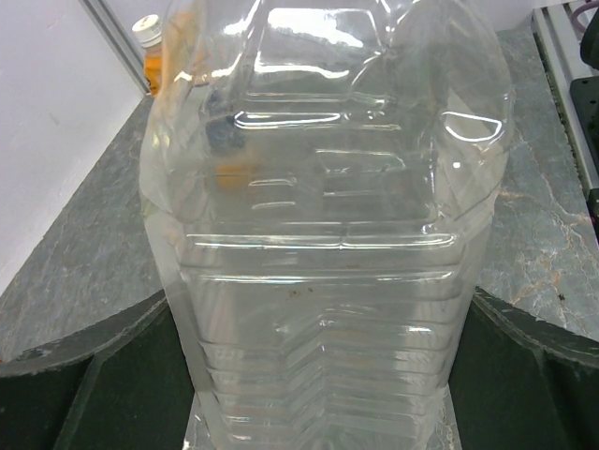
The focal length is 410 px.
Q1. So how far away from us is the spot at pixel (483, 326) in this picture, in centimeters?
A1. 9.9 centimeters

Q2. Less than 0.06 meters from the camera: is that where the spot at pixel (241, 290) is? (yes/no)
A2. no

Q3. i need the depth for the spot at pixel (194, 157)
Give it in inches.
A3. 3.2 inches

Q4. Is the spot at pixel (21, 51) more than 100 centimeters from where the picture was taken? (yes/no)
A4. no

